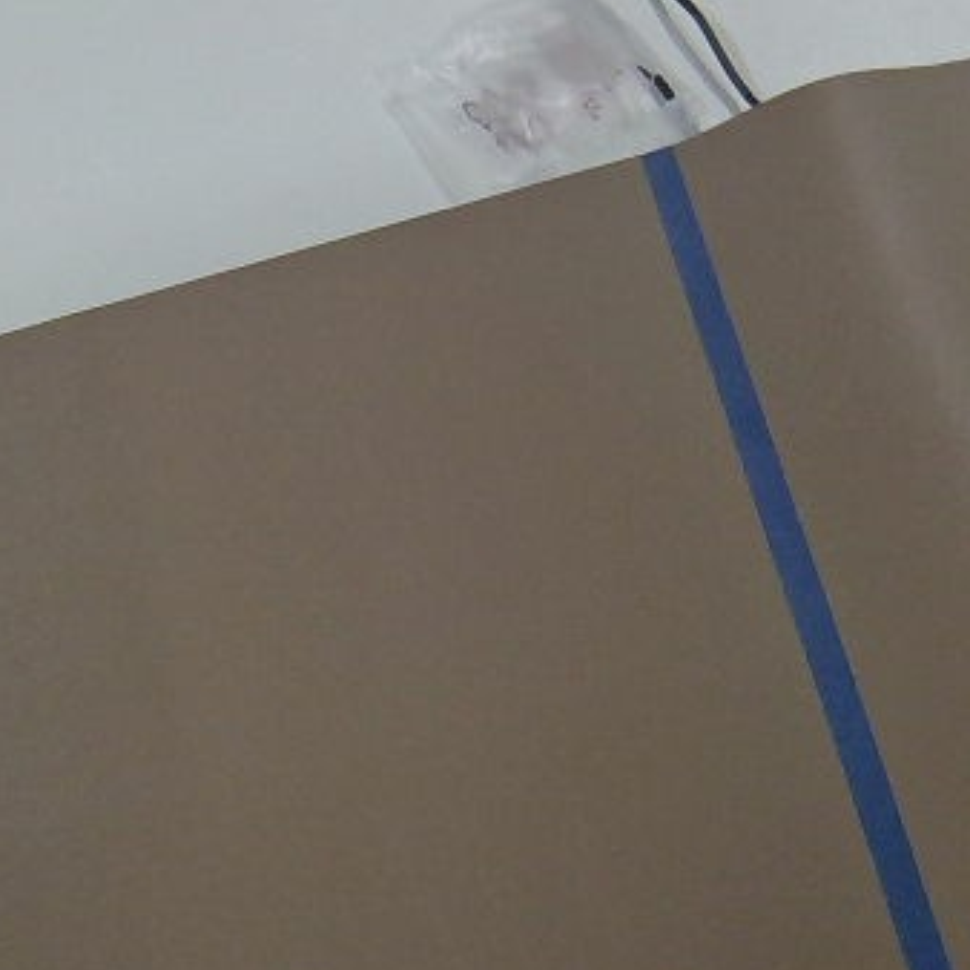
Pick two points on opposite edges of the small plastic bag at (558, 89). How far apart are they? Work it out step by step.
True span ~ 10.0 cm
Edge pixels: (433, 171), (636, 40)
Span in pixels = sqrt((636 - 433)**2 + (171 - 40)**2) = 242 px
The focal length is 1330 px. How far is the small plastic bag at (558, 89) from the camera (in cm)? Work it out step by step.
Distance = focal length * true span / span in pixels = 1330 * 10.0 / 242 = 55.0 cm
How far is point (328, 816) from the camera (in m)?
0.371
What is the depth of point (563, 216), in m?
0.416
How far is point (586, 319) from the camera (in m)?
0.404
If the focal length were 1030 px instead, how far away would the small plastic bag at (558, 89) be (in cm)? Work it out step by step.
Distance = focal length * true span / span in pixels = 1030 * 10.0 / 242 = 42.6 cm
